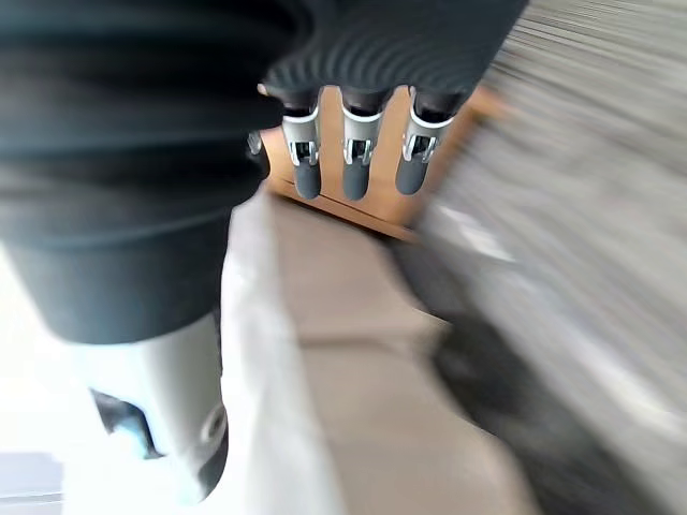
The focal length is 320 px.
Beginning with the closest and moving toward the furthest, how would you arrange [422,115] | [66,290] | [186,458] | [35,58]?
[35,58]
[66,290]
[186,458]
[422,115]

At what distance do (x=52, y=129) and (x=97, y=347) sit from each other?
4.2cm

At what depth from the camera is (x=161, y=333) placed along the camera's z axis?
0.066m

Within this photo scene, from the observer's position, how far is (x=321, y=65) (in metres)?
0.062

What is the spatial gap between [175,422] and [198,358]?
0.017m

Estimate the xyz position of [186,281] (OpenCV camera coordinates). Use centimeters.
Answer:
(-2.9, 0.2, 6.4)

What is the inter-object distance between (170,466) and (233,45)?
0.299 ft

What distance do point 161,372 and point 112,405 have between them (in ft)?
0.045

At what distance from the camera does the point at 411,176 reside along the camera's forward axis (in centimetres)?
16.9

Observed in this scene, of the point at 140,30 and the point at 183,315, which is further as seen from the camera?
the point at 183,315

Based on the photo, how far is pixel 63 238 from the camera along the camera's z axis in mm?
50

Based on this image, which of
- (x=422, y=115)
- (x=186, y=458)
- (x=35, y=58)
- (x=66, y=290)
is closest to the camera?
(x=35, y=58)

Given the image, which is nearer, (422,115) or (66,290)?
(66,290)

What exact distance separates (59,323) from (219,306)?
30 millimetres

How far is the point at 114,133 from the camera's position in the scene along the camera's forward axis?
0.043 metres

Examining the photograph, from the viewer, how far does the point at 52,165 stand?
0.144 feet

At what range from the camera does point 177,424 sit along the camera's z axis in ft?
0.252

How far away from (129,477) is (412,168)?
0.525 feet

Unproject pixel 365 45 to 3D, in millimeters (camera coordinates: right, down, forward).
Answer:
(6, -42, 61)

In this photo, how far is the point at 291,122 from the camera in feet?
0.492

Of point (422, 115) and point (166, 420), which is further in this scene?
point (422, 115)

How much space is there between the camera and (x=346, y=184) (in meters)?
0.187

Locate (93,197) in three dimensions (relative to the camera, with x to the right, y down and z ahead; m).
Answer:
(-0.035, -0.010, 0.047)
